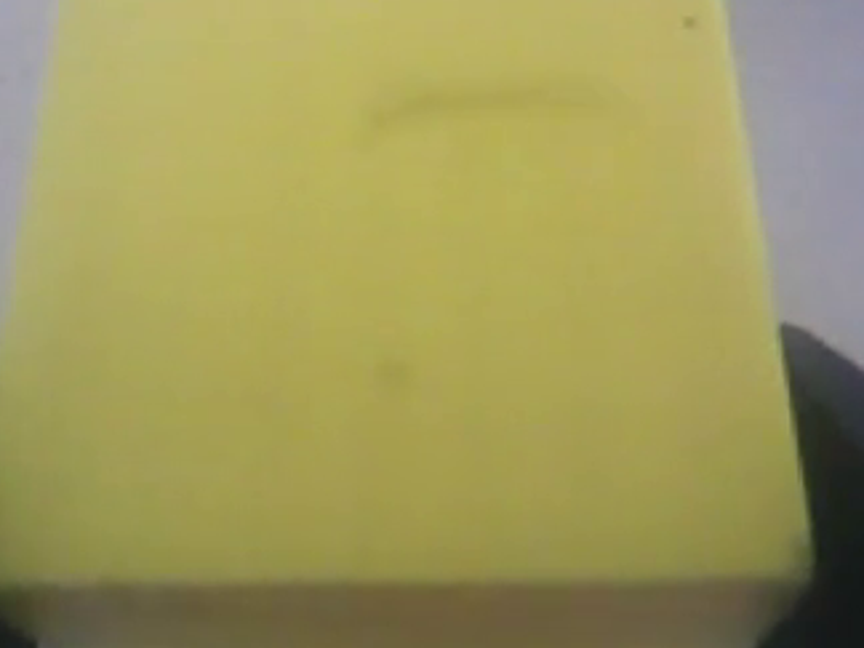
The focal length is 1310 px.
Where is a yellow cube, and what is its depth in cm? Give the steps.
Position in the image: (388, 273)
Edges: (9, 306), (772, 306)
Apparent size = 772 - 9 = 763 px
Physical size: about 5.9 cm
Depth = focal length * physical size / apparent size = 1310 * 5.9 / 763 = 10.1 cm
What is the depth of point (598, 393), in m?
0.096
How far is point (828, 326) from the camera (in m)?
0.168
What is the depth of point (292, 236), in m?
0.103
